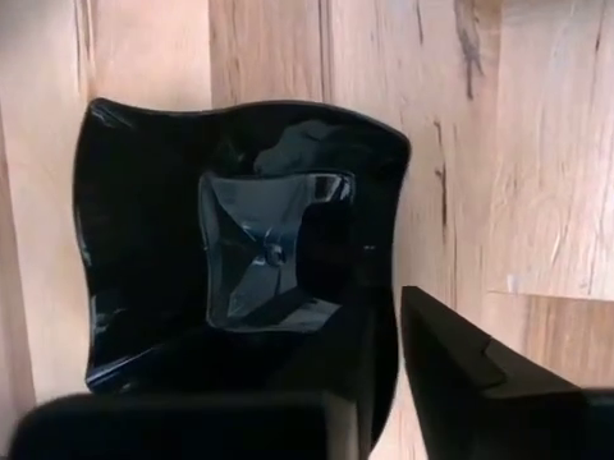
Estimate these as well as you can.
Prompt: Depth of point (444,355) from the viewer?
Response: Roughly 68 millimetres from the viewpoint.

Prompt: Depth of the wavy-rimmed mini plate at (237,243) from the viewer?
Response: Roughly 124 millimetres from the viewpoint.

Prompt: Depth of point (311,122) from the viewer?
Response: Roughly 113 millimetres from the viewpoint.

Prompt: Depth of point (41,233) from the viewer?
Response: Roughly 171 millimetres from the viewpoint.

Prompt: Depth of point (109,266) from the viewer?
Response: Roughly 140 millimetres from the viewpoint.

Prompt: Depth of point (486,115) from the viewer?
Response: Roughly 112 millimetres from the viewpoint.

